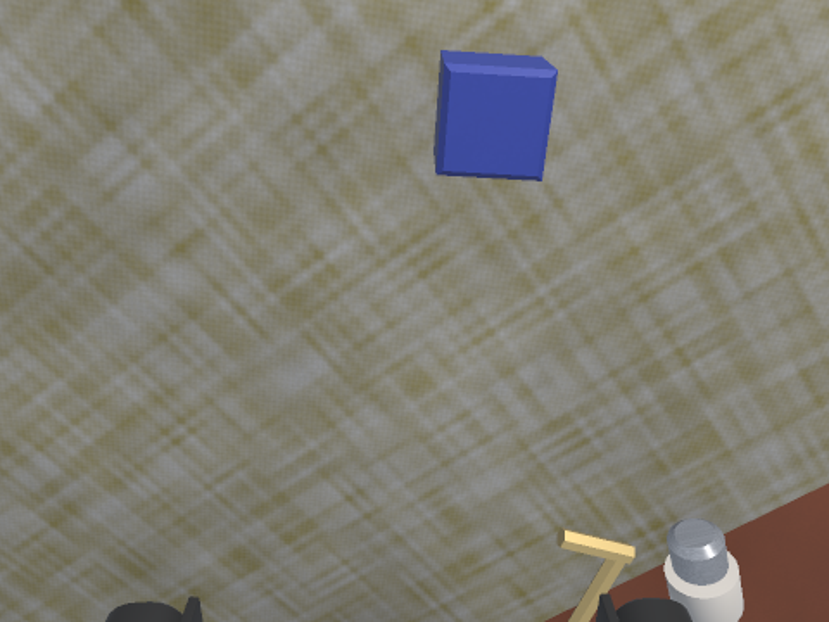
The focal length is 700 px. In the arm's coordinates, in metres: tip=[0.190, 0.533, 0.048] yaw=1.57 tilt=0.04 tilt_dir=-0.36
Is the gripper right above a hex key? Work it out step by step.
Hex key: pixel (605, 572)
Where the gripper would land: (405, 370)
Gap right in the picture ≈ 0.058 m
Gap up in the picture ≈ -0.065 m
Picture right, in the arm's axes = (cos(yaw), sin(yaw)) = (cos(1.57), sin(1.57)) = (0.001, 1.000)
Picture up, in the arm's axes = (-sin(yaw), cos(yaw)) = (-1.000, 0.001)
Move = gap right × picture right + gap up × picture up = 0.058 × (0.001, 1.000) + (-0.065) × (-1.000, 0.001) = (0.065, 0.058) m
New position = tip + move = (0.190, 0.533) + (0.065, 0.058) = (0.255, 0.591) m
Distance to move = √(0.065² + 0.058²) = 0.087 m
Lined up (within 0.02 m)? 0.087 ≥ 0.02, so no
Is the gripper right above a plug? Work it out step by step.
Plug: pixel (703, 572)
Where the gripper would land: (405, 370)
Gap right in the picture ≈ 0.079 m
Gap up in the picture ≈ -0.051 m
Picture right, in the arm's axes = (cos(yaw), sin(yaw)) = (cos(1.57), sin(1.57)) = (0.001, 1.000)
Picture up, in the arm's axes = (-sin(yaw), cos(yaw)) = (-1.000, 0.001)
Move = gap right × picture right + gap up × picture up = 0.079 × (0.001, 1.000) + (-0.051) × (-1.000, 0.001) = (0.051, 0.079) m
New position = tip + move = (0.190, 0.533) + (0.051, 0.079) = (0.241, 0.612) m
Distance to move = √(0.051² + 0.079²) = 0.094 m
Lined up (within 0.02 m)? 0.094 ≥ 0.02, so no
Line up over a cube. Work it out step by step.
Cube: pixel (493, 114)
Where the gripper would land: (405, 370)
Gap right in the picture ≈ 0.015 m
Gap up in the picture ≈ 0.067 m
Picture right, in the arm's axes = (cos(yaw), sin(yaw)) = (cos(1.57), sin(1.57)) = (0.001, 1.000)
Picture up, in the arm's axes = (-sin(yaw), cos(yaw)) = (-1.000, 0.001)
Move = gap right × picture right + gap up × picture up = 0.015 × (0.001, 1.000) + 0.067 × (-1.000, 0.001) = (-0.067, 0.015) m
New position = tip + move = (0.190, 0.533) + (-0.067, 0.015) = (0.123, 0.548) m
Distance to move = √((-0.067)² + 0.015²) = 0.069 m
Lined up to begin with (within 0.02 m)? 0.069 ≥ 0.02, so no
